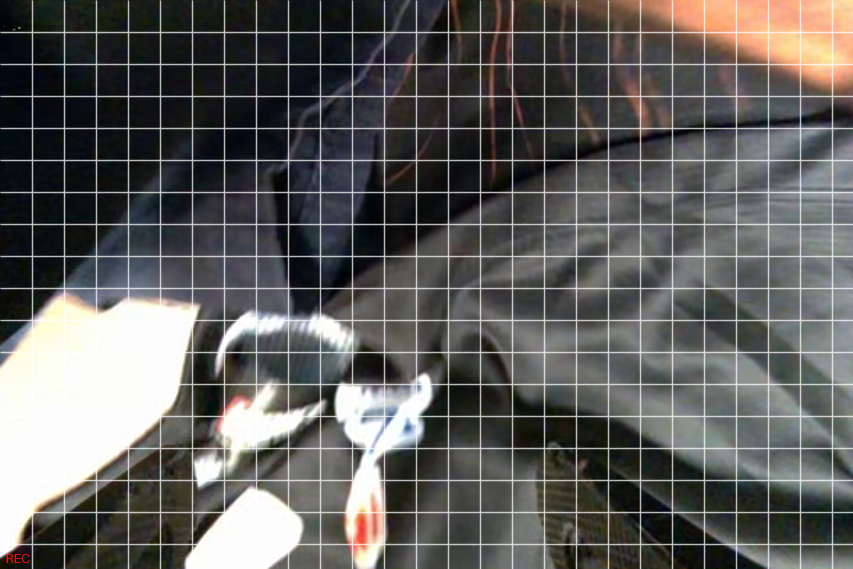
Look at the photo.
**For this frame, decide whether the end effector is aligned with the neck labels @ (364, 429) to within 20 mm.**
no

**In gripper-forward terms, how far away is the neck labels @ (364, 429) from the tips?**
about 54 mm

